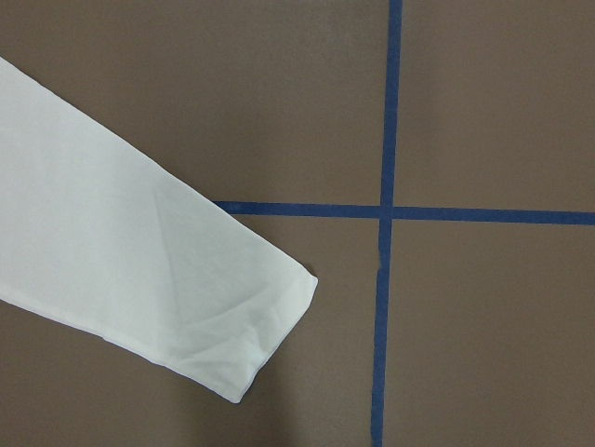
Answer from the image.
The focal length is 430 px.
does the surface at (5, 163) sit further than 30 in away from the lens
No.
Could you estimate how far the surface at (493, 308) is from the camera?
About 13.4 in.
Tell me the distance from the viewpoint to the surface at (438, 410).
About 13.6 in.
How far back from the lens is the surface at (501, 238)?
About 13.3 in.
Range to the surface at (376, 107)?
About 13.2 in.
